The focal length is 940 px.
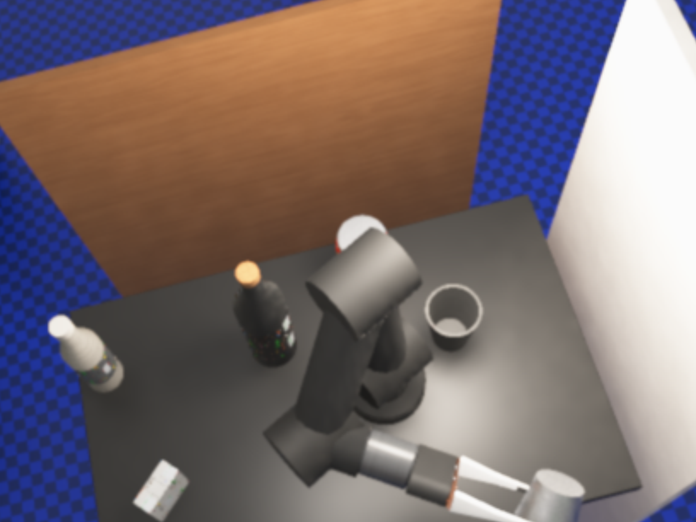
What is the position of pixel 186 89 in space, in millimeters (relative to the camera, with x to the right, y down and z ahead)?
(-262, -279, 1507)

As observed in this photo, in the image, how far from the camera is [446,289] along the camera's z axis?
4.716 ft

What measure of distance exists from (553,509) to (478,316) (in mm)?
324

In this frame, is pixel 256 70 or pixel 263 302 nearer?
pixel 263 302

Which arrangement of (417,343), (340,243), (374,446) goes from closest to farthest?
(374,446)
(417,343)
(340,243)

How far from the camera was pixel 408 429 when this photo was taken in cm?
145.8

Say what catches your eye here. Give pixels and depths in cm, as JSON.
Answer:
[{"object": "cup", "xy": [551, 519], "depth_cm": 120.0}, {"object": "box", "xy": [161, 490], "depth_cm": 135.5}, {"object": "bottle", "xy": [87, 355], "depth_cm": 137.1}]

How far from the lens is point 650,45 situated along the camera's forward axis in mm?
1173

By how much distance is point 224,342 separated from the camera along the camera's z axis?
1529 mm

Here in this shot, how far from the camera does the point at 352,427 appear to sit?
124.1 cm

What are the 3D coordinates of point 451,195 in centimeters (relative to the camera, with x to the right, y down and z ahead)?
(22.8, -14.6, 209.7)

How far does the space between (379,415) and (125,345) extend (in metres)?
0.440

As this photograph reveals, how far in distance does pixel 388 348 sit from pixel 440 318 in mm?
276

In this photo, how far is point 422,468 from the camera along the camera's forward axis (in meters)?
1.229

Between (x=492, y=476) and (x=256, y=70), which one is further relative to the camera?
(x=256, y=70)

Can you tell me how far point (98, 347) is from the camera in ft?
4.550

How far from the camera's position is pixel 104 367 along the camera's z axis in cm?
143.1

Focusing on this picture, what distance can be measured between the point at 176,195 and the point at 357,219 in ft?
1.625
